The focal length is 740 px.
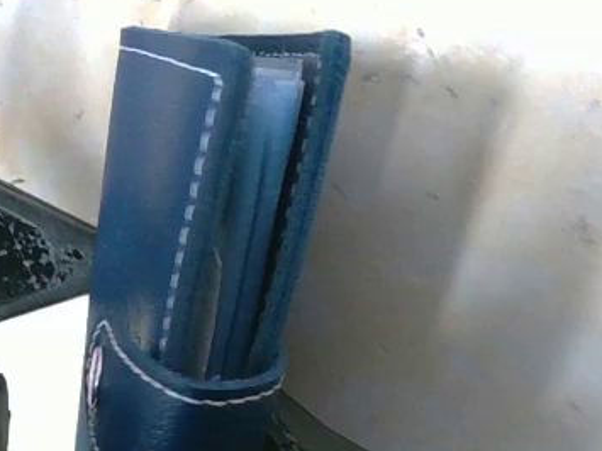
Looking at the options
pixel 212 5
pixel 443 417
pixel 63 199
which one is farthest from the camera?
pixel 63 199

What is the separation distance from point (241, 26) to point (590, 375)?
8.7 cm

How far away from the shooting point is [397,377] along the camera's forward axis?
0.433ft

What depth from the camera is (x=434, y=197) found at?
126 mm

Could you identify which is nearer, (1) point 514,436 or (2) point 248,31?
(1) point 514,436

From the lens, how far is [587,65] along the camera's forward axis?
0.113 m

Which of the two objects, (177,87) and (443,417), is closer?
(177,87)

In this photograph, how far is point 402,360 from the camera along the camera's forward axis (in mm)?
131

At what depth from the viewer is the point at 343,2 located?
5.28 inches

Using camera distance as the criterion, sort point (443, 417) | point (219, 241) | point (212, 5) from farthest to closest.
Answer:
1. point (212, 5)
2. point (443, 417)
3. point (219, 241)

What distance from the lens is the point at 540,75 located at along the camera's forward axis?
0.116m

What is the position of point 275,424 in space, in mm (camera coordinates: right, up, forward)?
(-4, -30, 112)

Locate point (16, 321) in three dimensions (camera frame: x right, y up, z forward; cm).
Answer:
(-8.3, -2.8, 20.4)

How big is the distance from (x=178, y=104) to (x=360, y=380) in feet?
0.202

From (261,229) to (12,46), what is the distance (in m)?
0.129

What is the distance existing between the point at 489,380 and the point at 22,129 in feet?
0.450

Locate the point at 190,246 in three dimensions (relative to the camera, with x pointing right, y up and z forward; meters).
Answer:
(-0.015, -0.003, 0.100)

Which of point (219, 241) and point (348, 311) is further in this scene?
point (348, 311)

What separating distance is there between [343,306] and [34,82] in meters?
0.108

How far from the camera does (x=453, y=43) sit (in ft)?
0.405

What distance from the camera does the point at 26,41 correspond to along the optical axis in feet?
0.626

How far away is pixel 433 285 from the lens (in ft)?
0.418

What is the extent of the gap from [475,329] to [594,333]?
0.66 inches
